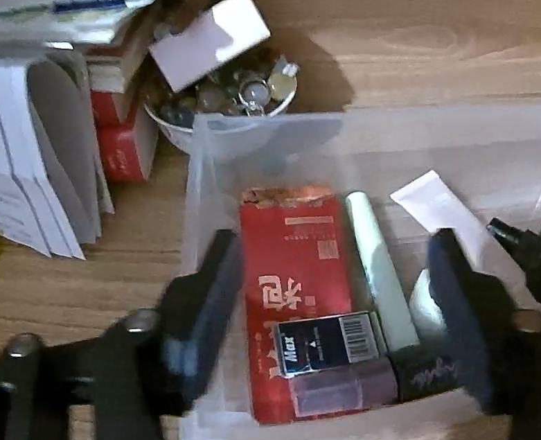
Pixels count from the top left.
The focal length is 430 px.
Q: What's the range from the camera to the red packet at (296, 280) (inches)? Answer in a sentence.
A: I'd say 8.7 in.
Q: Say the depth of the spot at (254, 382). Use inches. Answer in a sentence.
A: The camera is 7.6 in from the spot at (254, 382).
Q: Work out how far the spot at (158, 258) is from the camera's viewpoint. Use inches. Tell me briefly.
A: Close to 10.1 in.
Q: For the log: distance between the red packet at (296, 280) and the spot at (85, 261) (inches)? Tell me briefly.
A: 5.3 in or so.
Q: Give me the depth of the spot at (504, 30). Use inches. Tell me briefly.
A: Depth: 12.2 in.
